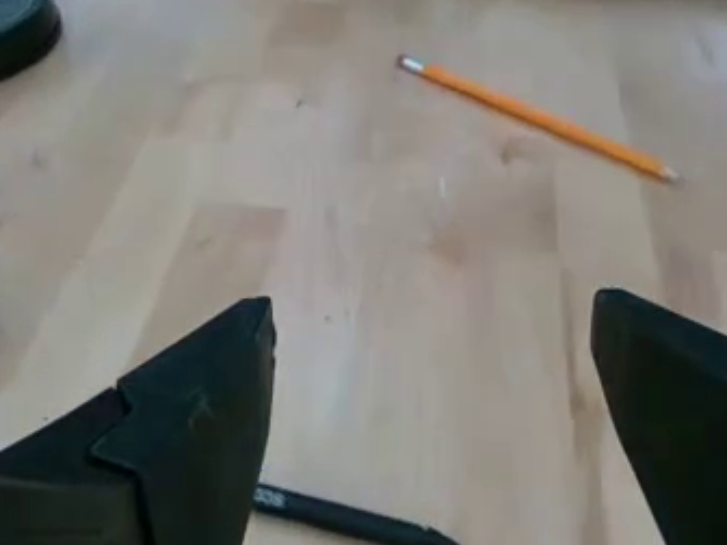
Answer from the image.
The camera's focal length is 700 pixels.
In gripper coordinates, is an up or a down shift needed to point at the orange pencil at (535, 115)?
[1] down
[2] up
1
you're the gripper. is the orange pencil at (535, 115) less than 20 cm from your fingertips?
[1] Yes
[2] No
2
